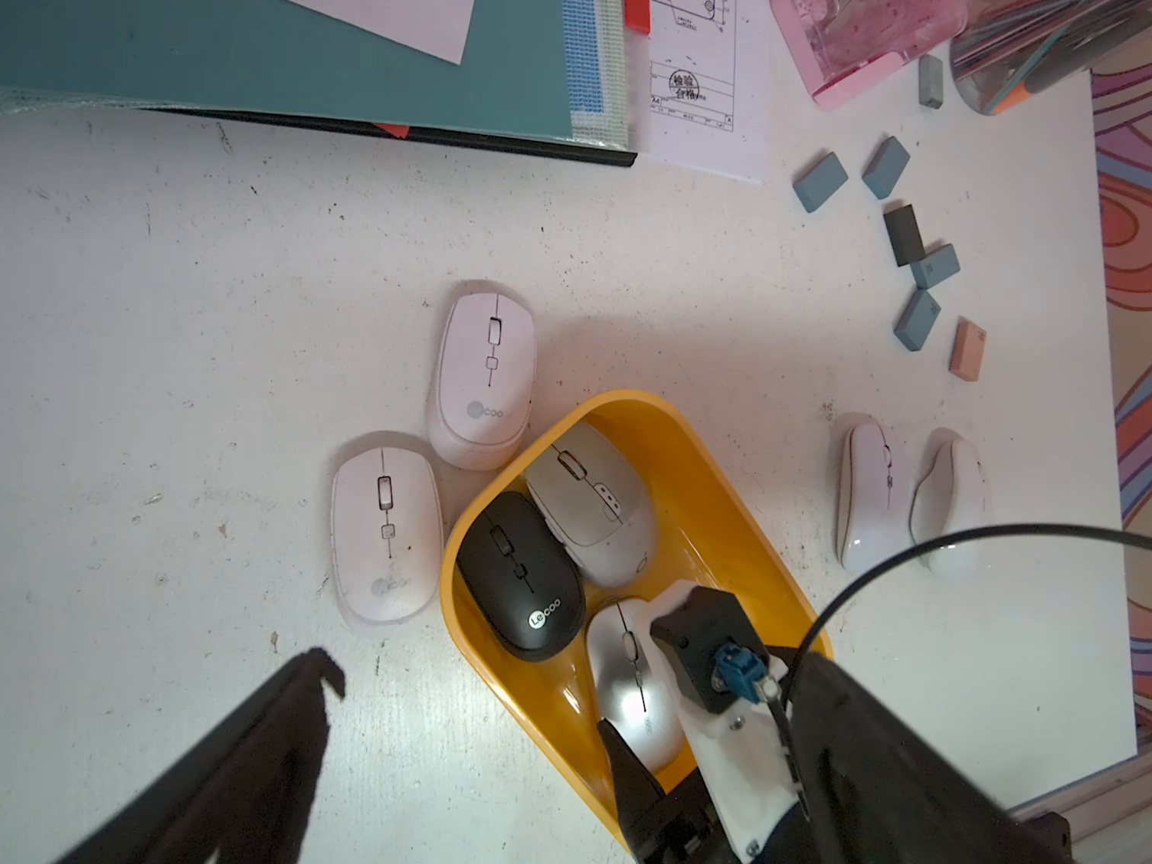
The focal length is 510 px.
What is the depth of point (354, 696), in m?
0.292
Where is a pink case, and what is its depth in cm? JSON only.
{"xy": [865, 4], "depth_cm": 41.8}
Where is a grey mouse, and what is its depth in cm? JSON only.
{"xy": [635, 702], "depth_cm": 30.9}
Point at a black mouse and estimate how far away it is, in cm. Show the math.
Location: (518, 571)
Edges: (480, 513), (565, 646)
Apparent size = sqrt((565 - 480)^2 + (646 - 513)^2) = 158 px
Physical size: about 8.9 cm
Distance = focal length * physical size / apparent size = 510 * 8.9 / 158 = 28.7 cm
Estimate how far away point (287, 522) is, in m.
0.285
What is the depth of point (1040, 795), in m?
0.474
